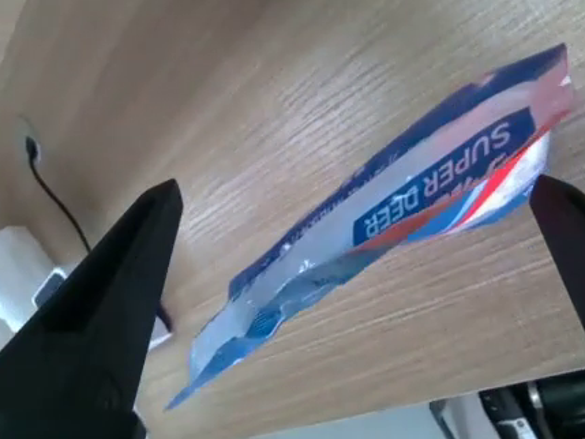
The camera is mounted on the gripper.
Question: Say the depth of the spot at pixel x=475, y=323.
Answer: around 25.9 centimetres

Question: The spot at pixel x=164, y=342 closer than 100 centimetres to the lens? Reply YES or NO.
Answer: YES

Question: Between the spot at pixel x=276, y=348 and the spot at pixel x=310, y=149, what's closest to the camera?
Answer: the spot at pixel x=310, y=149

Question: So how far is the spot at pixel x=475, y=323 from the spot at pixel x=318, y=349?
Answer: around 12.1 centimetres

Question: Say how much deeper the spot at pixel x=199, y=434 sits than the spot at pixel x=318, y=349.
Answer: around 12.5 centimetres

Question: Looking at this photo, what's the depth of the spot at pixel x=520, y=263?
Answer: around 23.5 centimetres

